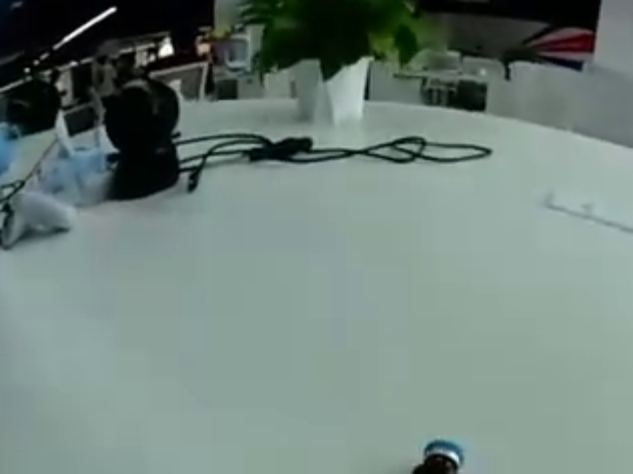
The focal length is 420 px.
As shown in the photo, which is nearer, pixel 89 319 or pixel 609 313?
pixel 609 313

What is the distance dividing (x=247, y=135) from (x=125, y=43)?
5978 millimetres

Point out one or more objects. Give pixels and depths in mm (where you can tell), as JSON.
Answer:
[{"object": "potted plant", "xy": [323, 37], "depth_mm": 702}, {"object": "white table", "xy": [371, 305], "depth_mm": 240}, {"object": "cable", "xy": [351, 151]}]

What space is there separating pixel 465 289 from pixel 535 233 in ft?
0.394

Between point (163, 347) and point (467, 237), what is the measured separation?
231mm

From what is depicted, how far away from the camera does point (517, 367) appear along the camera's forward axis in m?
0.180

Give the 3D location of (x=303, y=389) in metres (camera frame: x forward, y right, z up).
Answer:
(0.184, -0.008, -0.068)

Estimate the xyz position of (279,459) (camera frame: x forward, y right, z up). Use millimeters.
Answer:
(149, -18, -84)

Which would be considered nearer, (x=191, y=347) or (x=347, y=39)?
(x=191, y=347)

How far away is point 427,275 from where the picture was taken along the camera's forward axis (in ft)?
0.869

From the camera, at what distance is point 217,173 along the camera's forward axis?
0.533m

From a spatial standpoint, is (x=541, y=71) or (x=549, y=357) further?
(x=541, y=71)

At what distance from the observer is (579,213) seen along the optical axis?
362 millimetres

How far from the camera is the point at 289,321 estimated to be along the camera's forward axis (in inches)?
9.16

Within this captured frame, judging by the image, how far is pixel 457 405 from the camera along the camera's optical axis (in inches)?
6.42

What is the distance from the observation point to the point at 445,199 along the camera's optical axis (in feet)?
1.288

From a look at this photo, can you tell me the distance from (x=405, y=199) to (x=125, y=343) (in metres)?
0.275

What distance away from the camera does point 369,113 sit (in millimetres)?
906
